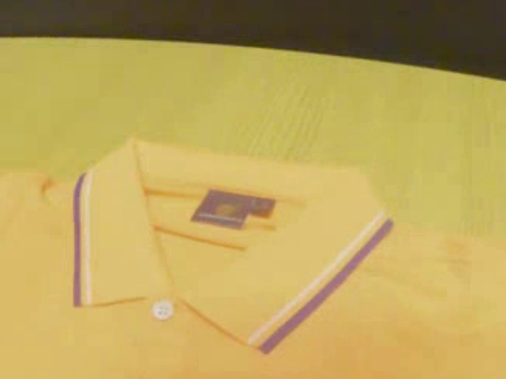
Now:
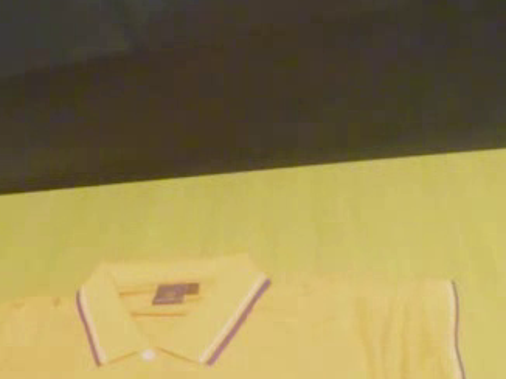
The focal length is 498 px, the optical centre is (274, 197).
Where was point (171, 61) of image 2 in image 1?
out of view
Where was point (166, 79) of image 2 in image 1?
out of view
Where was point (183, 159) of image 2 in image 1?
[291, 29]
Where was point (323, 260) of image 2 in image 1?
[477, 208]
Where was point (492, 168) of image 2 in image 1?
out of view
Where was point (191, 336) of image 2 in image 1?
[245, 292]
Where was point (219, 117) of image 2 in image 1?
out of view
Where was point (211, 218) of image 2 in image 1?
[315, 111]
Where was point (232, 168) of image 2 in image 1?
[354, 56]
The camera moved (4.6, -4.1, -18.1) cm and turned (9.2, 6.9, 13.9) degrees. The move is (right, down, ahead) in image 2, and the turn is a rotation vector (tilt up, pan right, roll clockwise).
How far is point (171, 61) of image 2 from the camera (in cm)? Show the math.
Same point in image 1: out of view, so can't triangulate
Estimated depth ≈ 56.0 cm
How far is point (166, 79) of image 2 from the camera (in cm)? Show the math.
Same point in image 1: out of view, so can't triangulate
Estimated depth ≈ 57.4 cm
